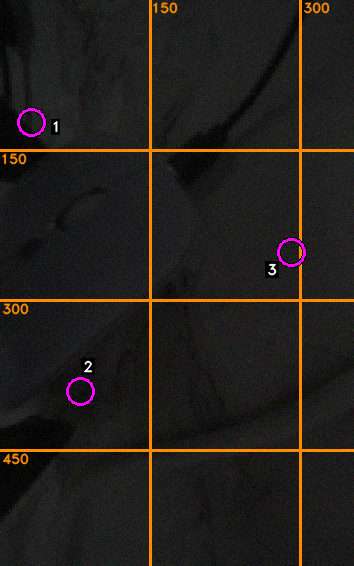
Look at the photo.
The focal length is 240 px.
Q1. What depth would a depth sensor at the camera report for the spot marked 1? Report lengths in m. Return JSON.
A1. {"answer_m": 0.110}

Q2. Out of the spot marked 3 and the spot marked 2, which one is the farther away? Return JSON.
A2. {"answer": "spot marked 2"}

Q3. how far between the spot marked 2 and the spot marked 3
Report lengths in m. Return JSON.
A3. {"answer_m": 0.088}

